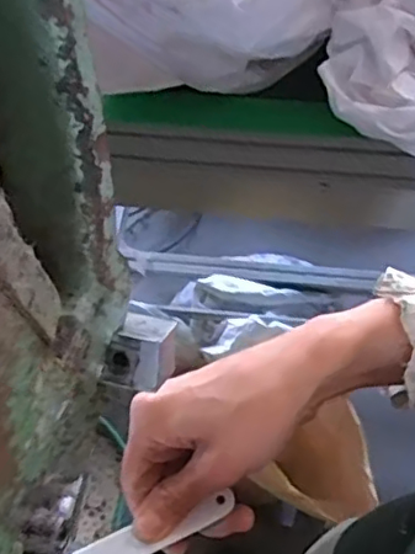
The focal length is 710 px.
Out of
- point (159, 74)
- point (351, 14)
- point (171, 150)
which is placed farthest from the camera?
point (171, 150)

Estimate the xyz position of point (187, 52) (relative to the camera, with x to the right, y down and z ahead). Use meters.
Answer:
(-0.016, -0.211, 0.698)

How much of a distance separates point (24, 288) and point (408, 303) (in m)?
0.22

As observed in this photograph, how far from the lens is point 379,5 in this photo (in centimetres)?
60.7

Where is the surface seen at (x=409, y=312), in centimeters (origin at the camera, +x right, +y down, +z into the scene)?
(9.7, 1.7, 33.4)

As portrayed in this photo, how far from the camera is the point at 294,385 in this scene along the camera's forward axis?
325mm

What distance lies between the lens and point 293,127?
0.73m

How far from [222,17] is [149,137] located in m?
0.19

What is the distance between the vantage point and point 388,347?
1.114ft

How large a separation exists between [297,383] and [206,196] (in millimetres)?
613

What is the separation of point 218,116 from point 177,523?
0.49m

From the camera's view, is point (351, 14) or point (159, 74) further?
point (159, 74)

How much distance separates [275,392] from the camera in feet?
1.06

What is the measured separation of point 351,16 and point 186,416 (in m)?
0.45

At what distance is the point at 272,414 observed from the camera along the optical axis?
32.4 centimetres

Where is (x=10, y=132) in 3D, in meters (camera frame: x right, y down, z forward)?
(-0.054, -0.039, 0.207)

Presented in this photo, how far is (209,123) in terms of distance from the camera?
2.450ft

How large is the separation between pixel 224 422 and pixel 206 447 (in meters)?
0.02

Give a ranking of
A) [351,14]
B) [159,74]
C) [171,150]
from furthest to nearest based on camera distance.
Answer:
1. [171,150]
2. [159,74]
3. [351,14]

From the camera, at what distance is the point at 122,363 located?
0.25 meters

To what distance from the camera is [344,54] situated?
64.5 centimetres

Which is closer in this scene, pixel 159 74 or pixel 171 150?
pixel 159 74

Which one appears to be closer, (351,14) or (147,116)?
(351,14)
